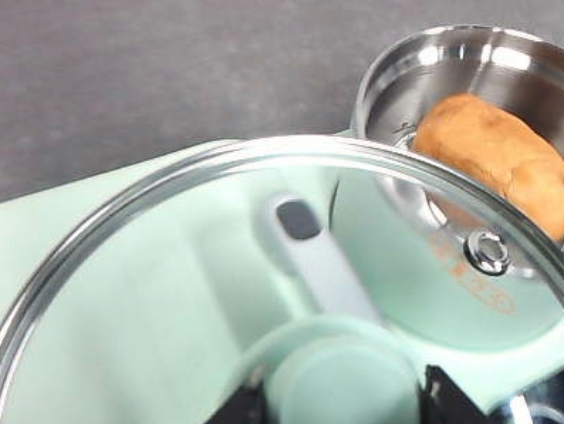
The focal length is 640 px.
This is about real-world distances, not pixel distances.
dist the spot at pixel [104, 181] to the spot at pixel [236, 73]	8.0 inches.
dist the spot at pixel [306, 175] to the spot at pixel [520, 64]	5.5 inches.
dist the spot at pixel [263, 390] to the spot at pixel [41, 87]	16.7 inches.
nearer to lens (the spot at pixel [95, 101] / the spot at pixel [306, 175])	The spot at pixel [306, 175].
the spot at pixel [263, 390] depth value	4.5 inches.
